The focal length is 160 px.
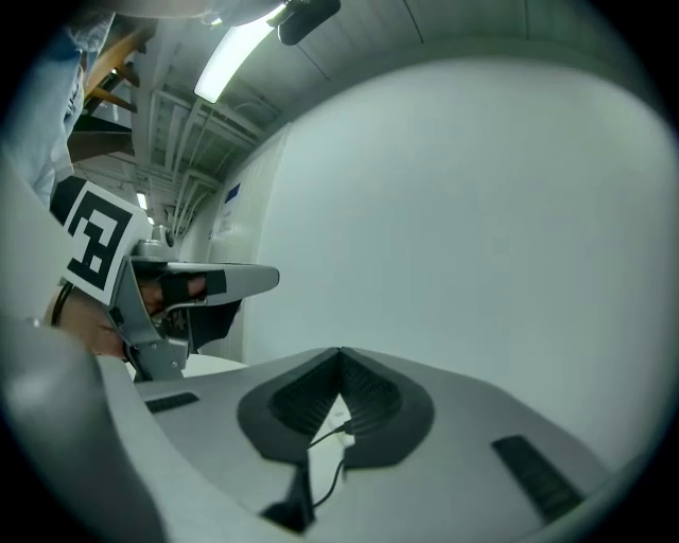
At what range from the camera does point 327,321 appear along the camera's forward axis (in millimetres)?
294

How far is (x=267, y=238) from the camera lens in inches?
18.19

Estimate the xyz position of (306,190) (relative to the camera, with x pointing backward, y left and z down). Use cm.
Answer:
(-39.7, 9.2, -21.1)

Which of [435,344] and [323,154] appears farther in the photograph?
[323,154]

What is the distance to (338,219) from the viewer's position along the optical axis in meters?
0.316

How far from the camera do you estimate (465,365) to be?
158mm

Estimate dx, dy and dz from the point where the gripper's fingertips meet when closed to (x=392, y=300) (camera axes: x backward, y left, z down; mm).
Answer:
(-125, -84, -6)

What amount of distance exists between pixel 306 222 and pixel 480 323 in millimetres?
382

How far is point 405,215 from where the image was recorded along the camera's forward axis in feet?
0.778

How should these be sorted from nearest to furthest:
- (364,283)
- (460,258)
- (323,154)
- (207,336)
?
(207,336) < (460,258) < (364,283) < (323,154)

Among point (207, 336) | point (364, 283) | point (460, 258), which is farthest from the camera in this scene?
point (364, 283)

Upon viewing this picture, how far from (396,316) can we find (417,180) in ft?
0.725

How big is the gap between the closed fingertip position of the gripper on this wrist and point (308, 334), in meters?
0.230

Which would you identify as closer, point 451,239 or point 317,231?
point 451,239

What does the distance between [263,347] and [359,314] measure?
30.1 cm

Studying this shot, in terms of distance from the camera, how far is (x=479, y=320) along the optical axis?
0.521 feet

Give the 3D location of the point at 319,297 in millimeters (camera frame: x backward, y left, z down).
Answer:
(-313, 41, 56)

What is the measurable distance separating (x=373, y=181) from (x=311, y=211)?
0.163m

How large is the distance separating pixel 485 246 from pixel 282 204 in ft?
1.606

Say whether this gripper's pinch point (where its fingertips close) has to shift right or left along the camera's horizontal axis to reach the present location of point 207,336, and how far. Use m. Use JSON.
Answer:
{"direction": "left", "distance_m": 0.117}

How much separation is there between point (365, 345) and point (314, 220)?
0.281 meters

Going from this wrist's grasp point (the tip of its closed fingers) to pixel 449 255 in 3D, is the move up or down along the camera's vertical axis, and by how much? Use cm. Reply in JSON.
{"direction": "up", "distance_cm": 7.3}

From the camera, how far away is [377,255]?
257 millimetres

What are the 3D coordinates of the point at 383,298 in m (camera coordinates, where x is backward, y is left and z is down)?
(-0.239, -0.066, 0.045)

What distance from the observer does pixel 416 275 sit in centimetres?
21.6

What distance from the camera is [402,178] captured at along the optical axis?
0.247 meters

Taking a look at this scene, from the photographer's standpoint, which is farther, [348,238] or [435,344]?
[348,238]
